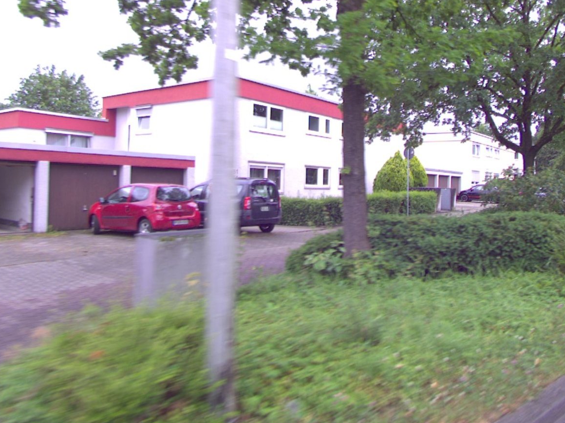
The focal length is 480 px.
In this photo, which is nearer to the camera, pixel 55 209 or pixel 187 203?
pixel 187 203

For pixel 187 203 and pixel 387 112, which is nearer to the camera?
pixel 187 203

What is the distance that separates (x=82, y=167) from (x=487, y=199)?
11.9m

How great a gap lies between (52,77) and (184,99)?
33.6 metres

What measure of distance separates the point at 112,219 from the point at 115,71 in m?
5.80

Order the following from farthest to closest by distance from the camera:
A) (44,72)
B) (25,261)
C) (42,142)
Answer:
(44,72) > (42,142) > (25,261)

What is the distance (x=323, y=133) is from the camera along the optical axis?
25.3m

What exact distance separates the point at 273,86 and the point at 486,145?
32.4 m

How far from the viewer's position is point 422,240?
646 cm

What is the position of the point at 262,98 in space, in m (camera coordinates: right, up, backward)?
(-0.87, 4.90, -21.47)

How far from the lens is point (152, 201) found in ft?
41.4

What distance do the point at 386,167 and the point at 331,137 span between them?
11.9 feet

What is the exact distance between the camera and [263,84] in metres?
21.4

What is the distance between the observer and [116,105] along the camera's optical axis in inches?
1005

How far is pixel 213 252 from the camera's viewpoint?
36.9 ft

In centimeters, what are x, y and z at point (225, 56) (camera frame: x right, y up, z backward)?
(-31, 82, -261)

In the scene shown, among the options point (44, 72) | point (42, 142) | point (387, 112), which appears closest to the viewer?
point (387, 112)

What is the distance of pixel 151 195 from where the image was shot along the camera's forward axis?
41.5 feet

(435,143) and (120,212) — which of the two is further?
(435,143)

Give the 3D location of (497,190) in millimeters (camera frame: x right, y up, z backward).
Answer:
(4262, 401, -9438)

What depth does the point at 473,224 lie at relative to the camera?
6.65 m

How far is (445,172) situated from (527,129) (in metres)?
21.1

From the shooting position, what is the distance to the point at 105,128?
26316 millimetres
